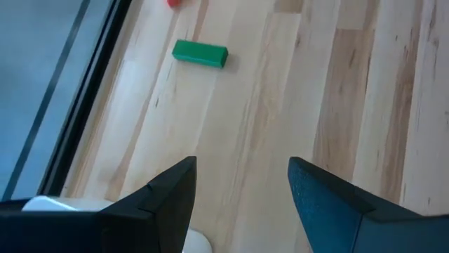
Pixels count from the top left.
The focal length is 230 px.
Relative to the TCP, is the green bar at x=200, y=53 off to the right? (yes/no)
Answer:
No.
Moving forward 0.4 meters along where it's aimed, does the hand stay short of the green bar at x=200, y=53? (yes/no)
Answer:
No.
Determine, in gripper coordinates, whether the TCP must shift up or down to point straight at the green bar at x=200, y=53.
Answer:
Up.
